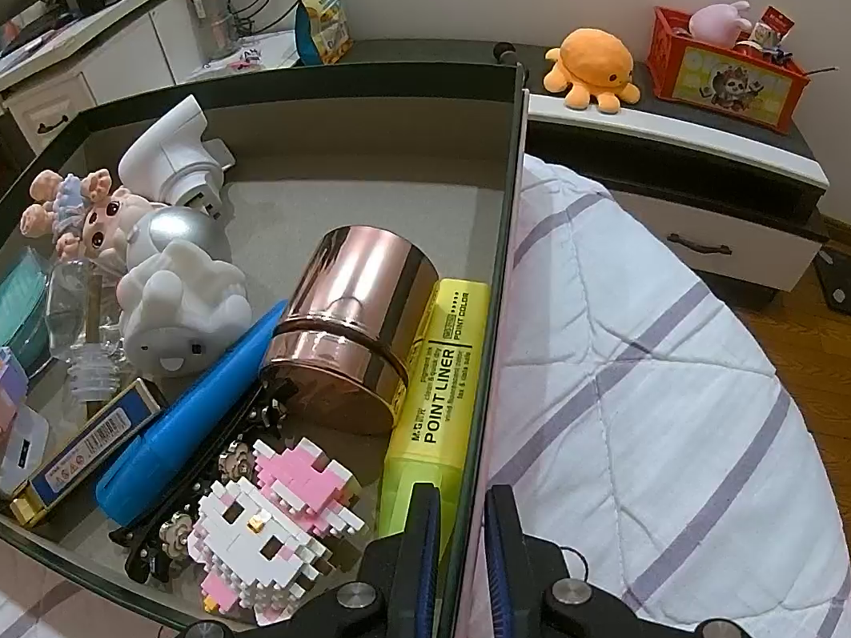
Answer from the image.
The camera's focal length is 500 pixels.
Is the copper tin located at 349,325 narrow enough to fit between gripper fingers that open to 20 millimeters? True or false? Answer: false
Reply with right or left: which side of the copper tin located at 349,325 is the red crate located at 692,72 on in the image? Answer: right
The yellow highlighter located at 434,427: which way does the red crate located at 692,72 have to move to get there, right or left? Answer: left
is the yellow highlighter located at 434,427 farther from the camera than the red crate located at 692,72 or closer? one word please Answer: closer
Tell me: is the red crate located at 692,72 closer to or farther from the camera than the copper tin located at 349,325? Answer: farther
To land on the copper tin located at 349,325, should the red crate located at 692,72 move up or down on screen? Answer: down
